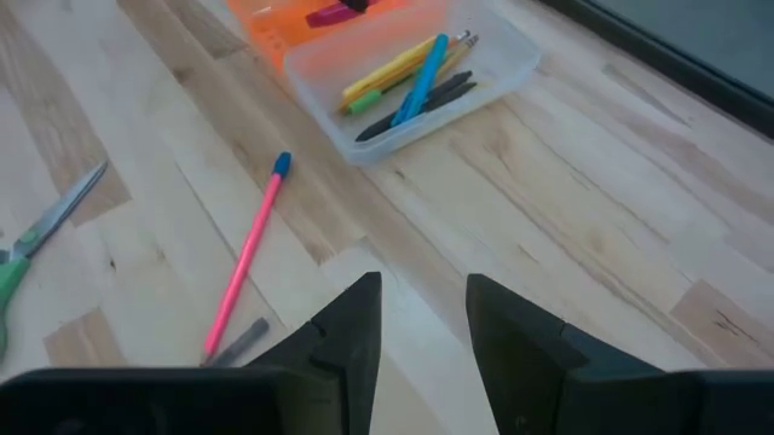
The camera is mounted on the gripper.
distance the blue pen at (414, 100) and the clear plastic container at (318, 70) 10.9 cm
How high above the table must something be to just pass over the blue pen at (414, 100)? 2.7 cm
